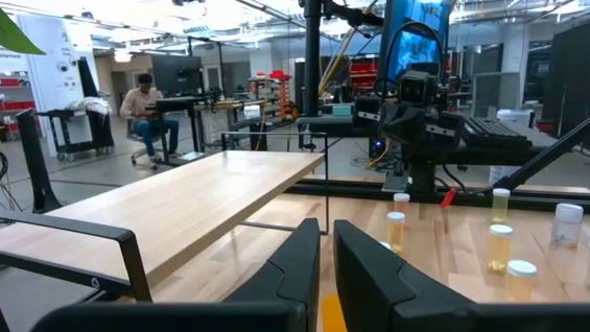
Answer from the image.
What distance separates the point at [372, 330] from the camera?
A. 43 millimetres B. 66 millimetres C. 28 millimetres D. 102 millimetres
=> B. 66 millimetres
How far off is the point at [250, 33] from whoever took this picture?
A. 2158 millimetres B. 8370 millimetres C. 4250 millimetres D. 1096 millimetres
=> C. 4250 millimetres
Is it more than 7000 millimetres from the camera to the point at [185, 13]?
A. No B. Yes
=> A. No
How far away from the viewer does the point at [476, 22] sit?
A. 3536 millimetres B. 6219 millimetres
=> A. 3536 millimetres
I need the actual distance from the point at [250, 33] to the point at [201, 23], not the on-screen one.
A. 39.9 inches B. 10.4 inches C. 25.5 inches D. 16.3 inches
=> C. 25.5 inches
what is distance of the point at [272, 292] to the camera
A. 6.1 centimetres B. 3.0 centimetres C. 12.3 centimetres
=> A. 6.1 centimetres
